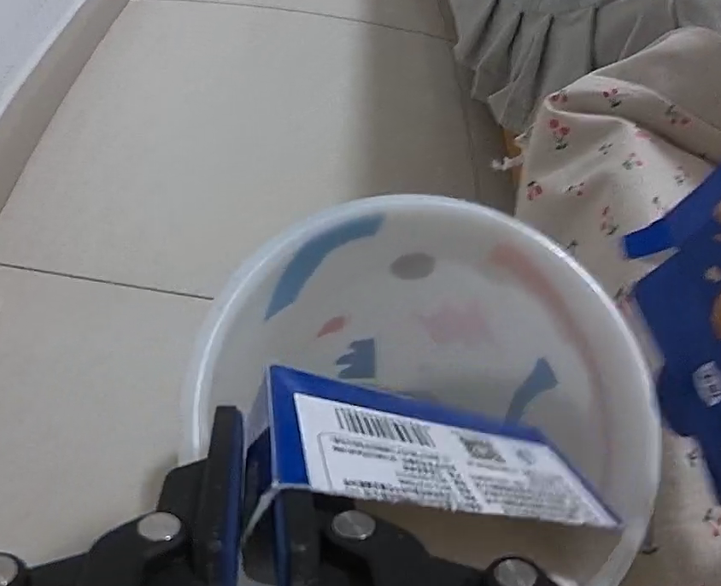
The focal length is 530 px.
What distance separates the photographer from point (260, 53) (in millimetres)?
737

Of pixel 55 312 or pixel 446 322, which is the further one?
pixel 55 312

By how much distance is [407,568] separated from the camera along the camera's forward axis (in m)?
0.069

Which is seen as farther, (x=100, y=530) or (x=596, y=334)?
(x=100, y=530)

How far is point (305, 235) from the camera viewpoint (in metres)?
0.200

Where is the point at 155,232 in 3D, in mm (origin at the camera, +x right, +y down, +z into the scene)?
(-221, -67, 538)

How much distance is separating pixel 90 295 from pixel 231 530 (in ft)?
1.577

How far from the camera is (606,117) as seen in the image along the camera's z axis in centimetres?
28.1

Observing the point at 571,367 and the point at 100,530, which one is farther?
the point at 100,530

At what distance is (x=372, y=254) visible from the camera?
0.770ft

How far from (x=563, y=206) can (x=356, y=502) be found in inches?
9.69

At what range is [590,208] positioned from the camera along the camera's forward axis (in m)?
0.270

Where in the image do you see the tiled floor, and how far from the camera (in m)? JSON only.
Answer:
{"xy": [194, 97], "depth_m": 0.659}

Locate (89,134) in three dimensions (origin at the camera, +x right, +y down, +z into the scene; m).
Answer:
(-0.342, -0.208, 0.589)

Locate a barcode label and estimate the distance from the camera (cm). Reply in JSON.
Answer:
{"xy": [416, 456], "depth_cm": 10.5}

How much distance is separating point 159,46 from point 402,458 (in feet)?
2.613

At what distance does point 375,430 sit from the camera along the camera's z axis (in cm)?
11.2

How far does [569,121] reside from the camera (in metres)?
0.291

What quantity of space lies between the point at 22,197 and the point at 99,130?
0.139m
